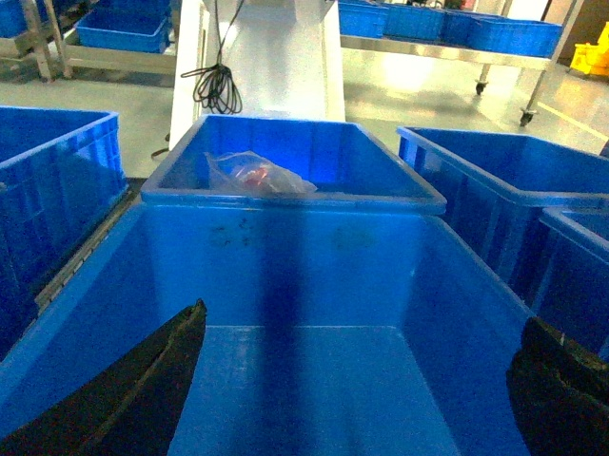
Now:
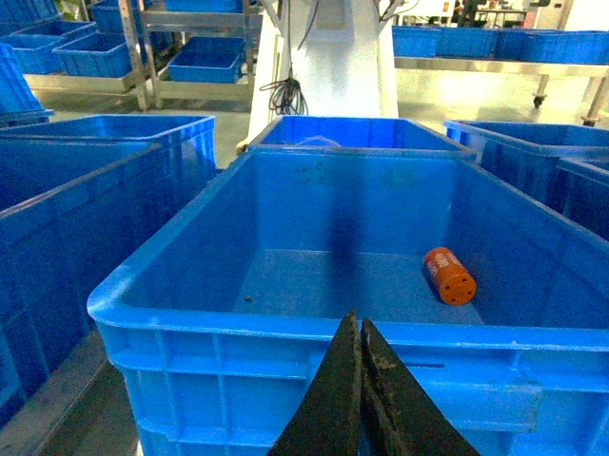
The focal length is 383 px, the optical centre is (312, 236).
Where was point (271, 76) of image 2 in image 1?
[196, 59]
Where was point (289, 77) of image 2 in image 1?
[218, 63]
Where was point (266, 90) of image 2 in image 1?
[190, 77]
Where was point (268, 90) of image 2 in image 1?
[193, 77]
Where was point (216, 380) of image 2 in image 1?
out of view
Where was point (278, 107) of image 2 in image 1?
[204, 99]
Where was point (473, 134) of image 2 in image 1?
[431, 152]
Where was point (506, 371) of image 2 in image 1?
out of view
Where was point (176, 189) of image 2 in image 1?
[54, 227]
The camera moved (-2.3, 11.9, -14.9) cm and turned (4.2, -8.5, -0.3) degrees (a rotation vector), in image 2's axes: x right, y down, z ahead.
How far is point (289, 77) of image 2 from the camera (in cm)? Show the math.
Same point in image 1: (218, 63)
Lens distortion: small
Corrected for the turn = (218, 63) rotated by (-4.2, 8.5, 0.3) degrees = (279, 99)
Disparity in y = 99 - 77 = 22 px
Pixels from centre = 99 - 236 = -137 px
Depth = (focal length * move down - pixels from centre * move ahead) / disparity = (383 * 11.9 - (-137) * (-14.9)) / 22 = (4557.7 - 2041.3) / 22 = 2516.4 / 22 = 114.4 cm
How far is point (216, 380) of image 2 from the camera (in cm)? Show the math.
Same point in image 1: out of view, so can't triangulate
Estimated depth ≈ 18.7 cm
